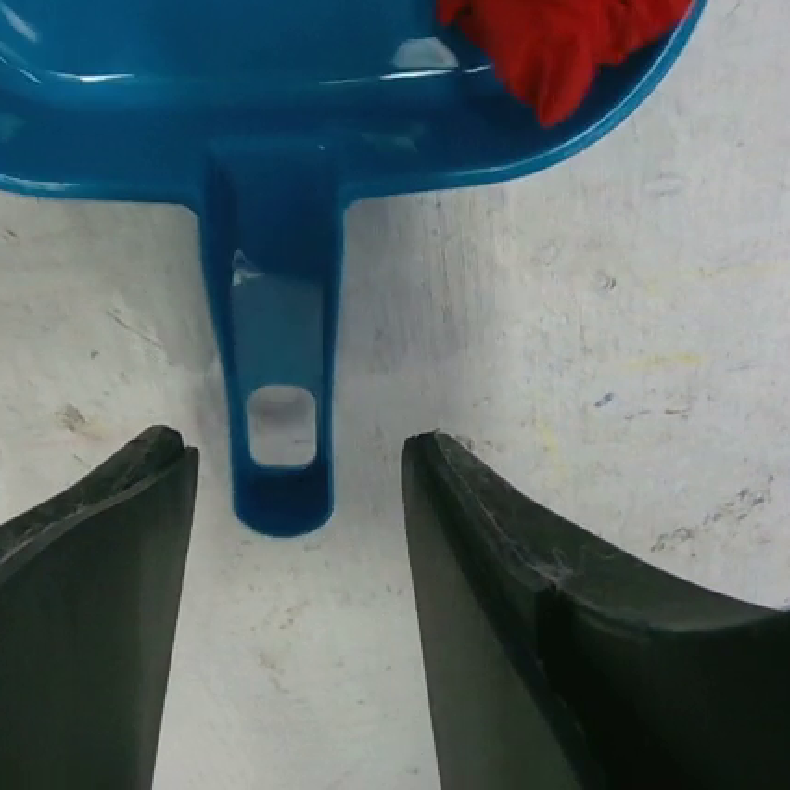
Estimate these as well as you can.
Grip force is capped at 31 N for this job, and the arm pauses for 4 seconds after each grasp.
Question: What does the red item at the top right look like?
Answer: It looks like a crumpled piece of red cloth.

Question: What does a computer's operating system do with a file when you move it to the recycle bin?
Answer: It usually keeps the file in a holding area so it can be restored until the bin is emptied.

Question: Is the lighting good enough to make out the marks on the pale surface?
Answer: Yes, the scene is lit well enough that the scuffs and stains on the surface can be seen.

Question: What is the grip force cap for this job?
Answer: The grip force is capped at 31 N.

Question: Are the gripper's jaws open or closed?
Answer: The gripper is open, with a clear gap between its two jaws.

